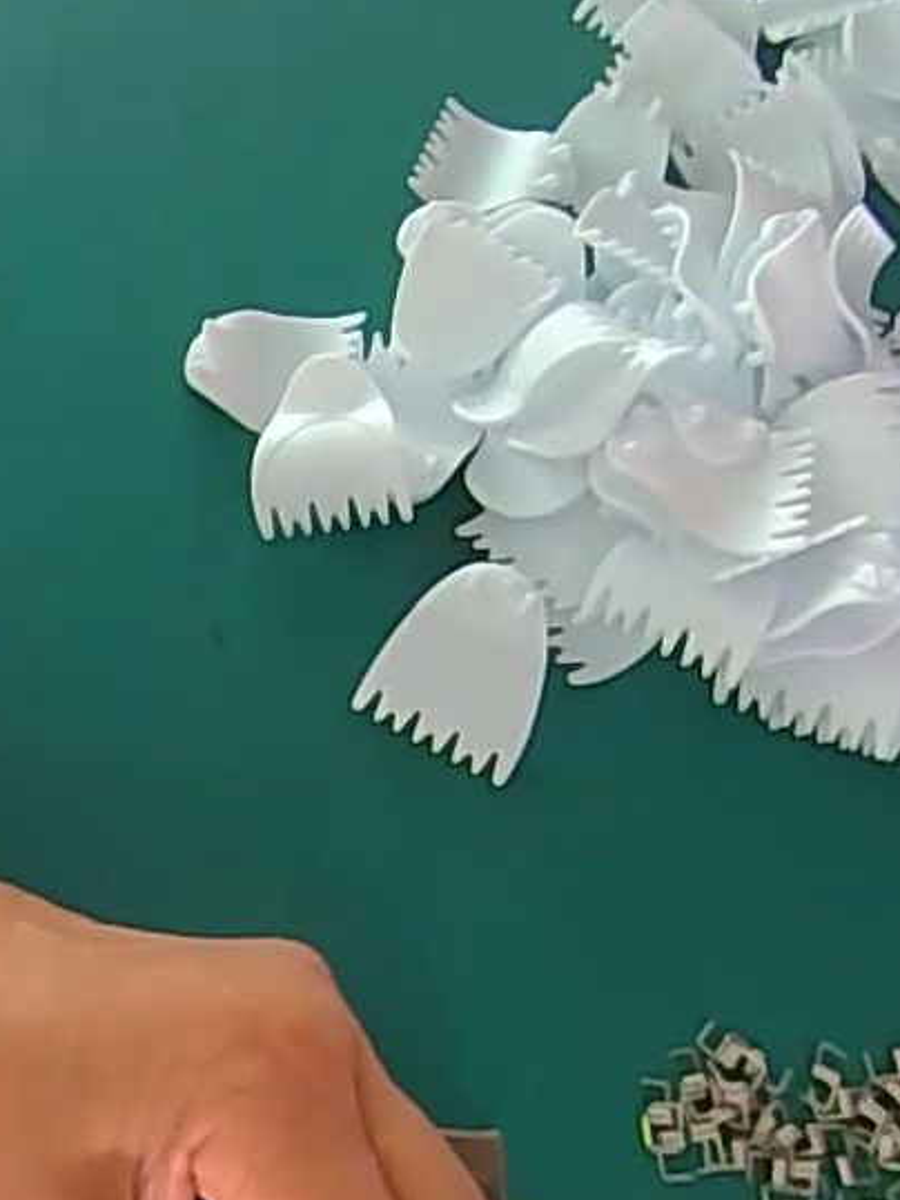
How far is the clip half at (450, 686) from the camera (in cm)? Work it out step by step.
Opposite edges: (512, 566), (417, 742)
Actual span ≈ 4.7 cm
Apparent span = √((512 - 417)² + (742 - 566)²) = 200 px
Focal length ≈ 1330 px
Depth = focal length · actual span / apparent span = 1330 · 4.7 / 200 = 31.3 cm
